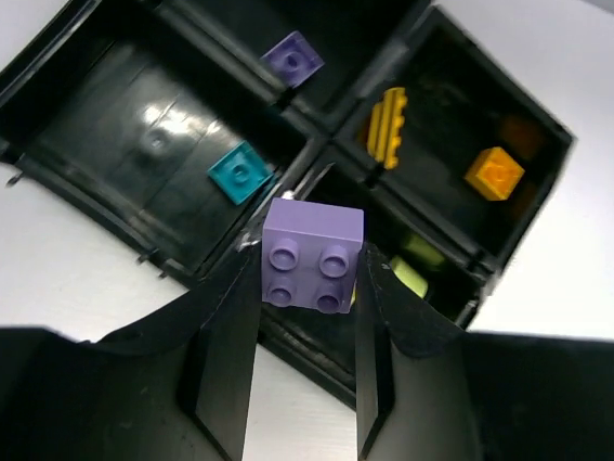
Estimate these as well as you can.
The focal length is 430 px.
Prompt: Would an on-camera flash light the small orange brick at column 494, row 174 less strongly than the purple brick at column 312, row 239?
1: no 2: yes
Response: 2

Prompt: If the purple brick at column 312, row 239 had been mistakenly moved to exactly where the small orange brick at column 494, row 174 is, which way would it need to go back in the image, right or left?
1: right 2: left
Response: 2

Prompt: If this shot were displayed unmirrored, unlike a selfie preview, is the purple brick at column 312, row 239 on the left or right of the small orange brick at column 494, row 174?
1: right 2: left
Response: 2

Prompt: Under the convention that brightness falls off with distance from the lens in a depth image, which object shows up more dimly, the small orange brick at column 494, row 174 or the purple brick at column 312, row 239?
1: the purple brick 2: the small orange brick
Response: 2

